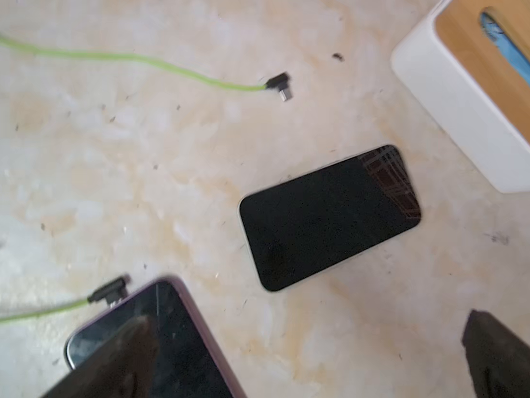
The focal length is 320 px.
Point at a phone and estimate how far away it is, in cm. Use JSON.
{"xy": [314, 220], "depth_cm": 25.9}
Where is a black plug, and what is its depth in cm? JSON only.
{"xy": [278, 81], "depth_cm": 27.6}
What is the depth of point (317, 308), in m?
0.255
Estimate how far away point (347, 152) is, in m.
0.286
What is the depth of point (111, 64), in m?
0.241
